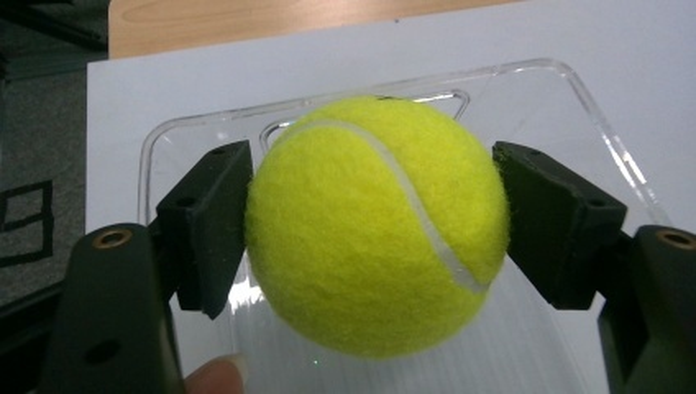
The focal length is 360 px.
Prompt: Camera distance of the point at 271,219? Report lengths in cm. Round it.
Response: I'd say 9 centimeters.

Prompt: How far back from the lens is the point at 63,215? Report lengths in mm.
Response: Around 839 millimeters.

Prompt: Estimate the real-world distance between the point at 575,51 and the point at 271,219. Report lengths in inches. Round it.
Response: approx 10 inches

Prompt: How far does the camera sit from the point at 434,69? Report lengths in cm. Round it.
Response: Maybe 23 centimeters.

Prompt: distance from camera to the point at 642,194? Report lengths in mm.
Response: That's 141 millimeters.

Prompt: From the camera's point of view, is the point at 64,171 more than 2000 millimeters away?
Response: no

